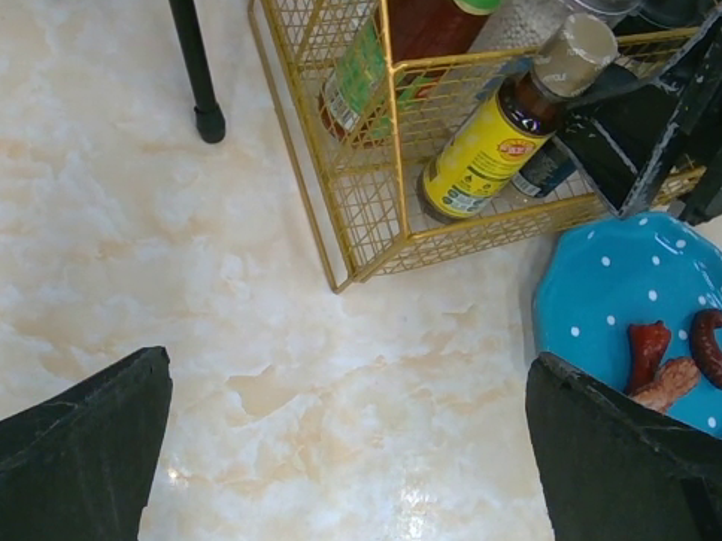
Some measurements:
1. How far from the camera would you say the rack near (x=293, y=121) is? In mm, please. Answer in a sentence.
The camera's distance to the rack near (x=293, y=121) comes out to 445 millimeters.
2. please estimate depth for the surface at (x=588, y=447)
In mm, please. Answer in a sentence.
From the viewpoint of this photo, the surface at (x=588, y=447) is 111 millimeters away.
3. Estimate the camera's range to the surface at (x=270, y=233). In mm, please. Tell me briefly.
The depth at the surface at (x=270, y=233) is 417 millimeters.
4. How much distance lies between the surface at (x=282, y=46) and the surface at (x=270, y=233), point to point? In mm, please. Answer in a sentence.
The distance separating the surface at (x=282, y=46) and the surface at (x=270, y=233) is roughly 133 millimeters.
5. Does the surface at (x=236, y=260) or the surface at (x=530, y=106) sit farther from the camera? Answer in a sentence.
Of the pair the surface at (x=236, y=260) and the surface at (x=530, y=106), the one farther out is the surface at (x=236, y=260).
6. What's the distance from my viewpoint to the surface at (x=282, y=46)? In mm, please. Answer in a sentence.
From the lens, the surface at (x=282, y=46) is about 444 millimeters away.
7. checking depth order, the surface at (x=707, y=347) or the surface at (x=14, y=336) nearer the camera? Answer in a sentence.
In the depth comparison of the surface at (x=707, y=347) and the surface at (x=14, y=336), the closer one is the surface at (x=14, y=336).
8. I'm wondering how far the surface at (x=530, y=106) is from the rack near (x=293, y=121). In mm, please. Answer in a sentence.
A straight line from the rack near (x=293, y=121) to the surface at (x=530, y=106) would be 186 millimeters long.
